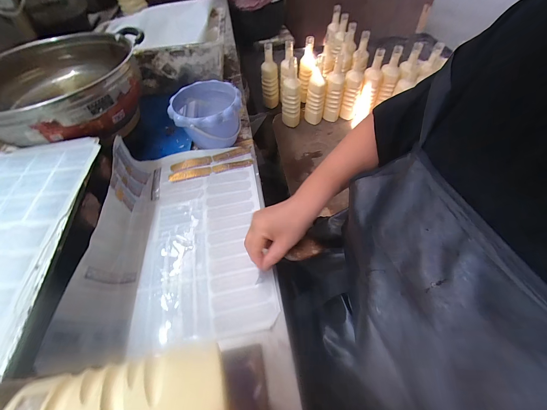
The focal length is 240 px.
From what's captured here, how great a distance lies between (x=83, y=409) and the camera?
0.20m

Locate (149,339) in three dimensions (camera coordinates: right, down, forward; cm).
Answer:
(-18.0, 19.5, 34.5)

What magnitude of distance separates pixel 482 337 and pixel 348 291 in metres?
0.14

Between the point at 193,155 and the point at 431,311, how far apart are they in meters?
0.51

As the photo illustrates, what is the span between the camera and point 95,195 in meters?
0.39

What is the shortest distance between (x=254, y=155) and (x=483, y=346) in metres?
0.49

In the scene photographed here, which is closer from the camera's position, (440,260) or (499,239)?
(499,239)

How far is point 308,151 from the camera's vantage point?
94.6cm

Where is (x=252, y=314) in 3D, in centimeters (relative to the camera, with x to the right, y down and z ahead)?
(-3.3, 16.6, 35.9)

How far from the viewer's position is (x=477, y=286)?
0.17 m

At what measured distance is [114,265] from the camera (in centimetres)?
39.8

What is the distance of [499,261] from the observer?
161 millimetres

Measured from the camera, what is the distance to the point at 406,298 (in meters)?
0.20

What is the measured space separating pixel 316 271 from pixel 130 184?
1.349 feet

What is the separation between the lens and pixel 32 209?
0.34 meters

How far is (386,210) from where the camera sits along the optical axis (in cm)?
24.1

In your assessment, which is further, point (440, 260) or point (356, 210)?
point (356, 210)

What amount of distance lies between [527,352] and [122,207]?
21.27 inches

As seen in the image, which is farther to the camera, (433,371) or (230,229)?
(230,229)

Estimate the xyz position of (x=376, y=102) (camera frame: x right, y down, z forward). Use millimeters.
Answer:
(441, -441, 1019)

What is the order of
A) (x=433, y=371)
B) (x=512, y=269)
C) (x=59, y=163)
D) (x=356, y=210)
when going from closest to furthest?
1. (x=512, y=269)
2. (x=433, y=371)
3. (x=356, y=210)
4. (x=59, y=163)

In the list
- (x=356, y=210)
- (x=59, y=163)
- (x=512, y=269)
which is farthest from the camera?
(x=59, y=163)

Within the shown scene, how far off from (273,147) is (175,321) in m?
0.99
